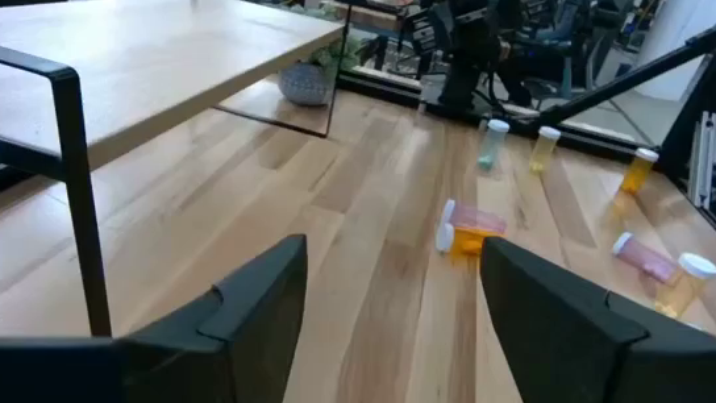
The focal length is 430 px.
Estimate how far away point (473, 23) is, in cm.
54.3
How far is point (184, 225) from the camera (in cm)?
36.5
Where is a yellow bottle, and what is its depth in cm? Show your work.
Location: (640, 167)
Opposite edges: (629, 191), (649, 151)
Size in the image = sqrt((649 - 629)^2 + (191 - 151)^2) = 45 px
True size ≈ 6.1 cm
Depth = focal length * true size / size in the image = 430 * 6.1 / 45 = 58.3 cm
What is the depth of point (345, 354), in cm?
28.9
